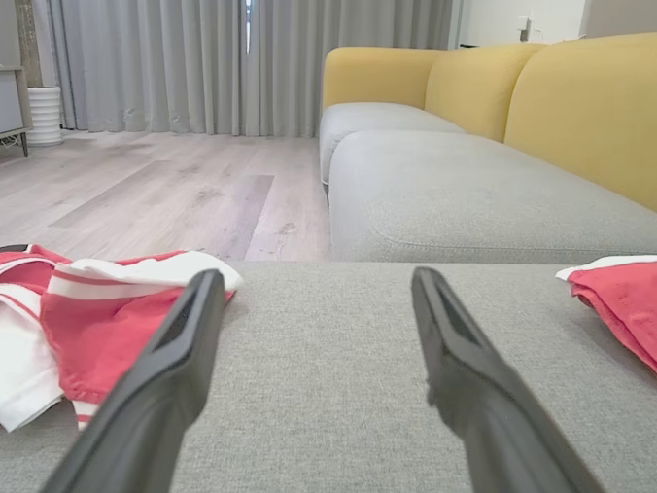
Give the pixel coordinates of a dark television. Not in the image
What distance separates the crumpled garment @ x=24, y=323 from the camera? 0.27 m
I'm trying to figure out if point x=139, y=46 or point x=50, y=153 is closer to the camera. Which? Point x=50, y=153
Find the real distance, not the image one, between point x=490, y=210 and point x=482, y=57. 1.45 m
